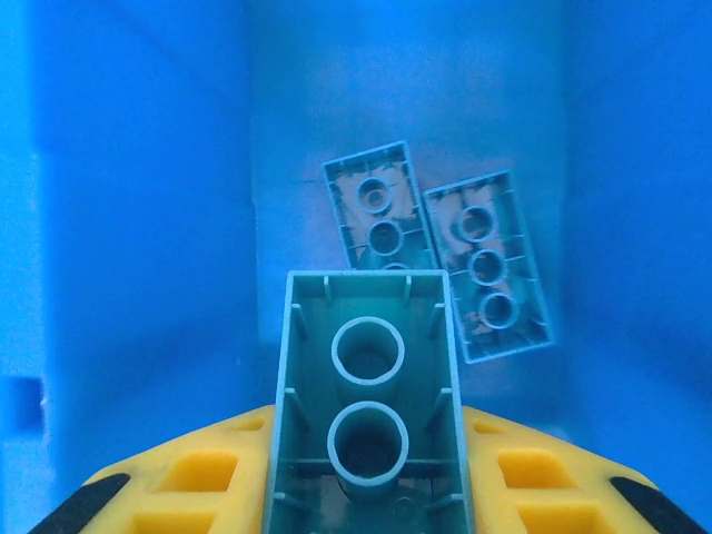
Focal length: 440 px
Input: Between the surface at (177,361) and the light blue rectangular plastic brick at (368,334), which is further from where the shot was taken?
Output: the surface at (177,361)
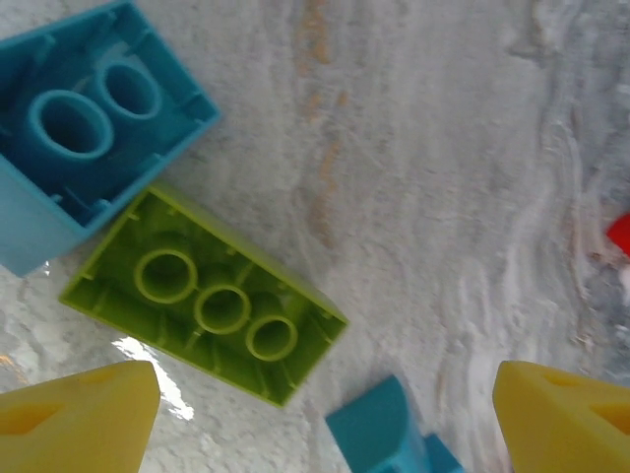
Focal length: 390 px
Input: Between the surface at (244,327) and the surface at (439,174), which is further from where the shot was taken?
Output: the surface at (439,174)
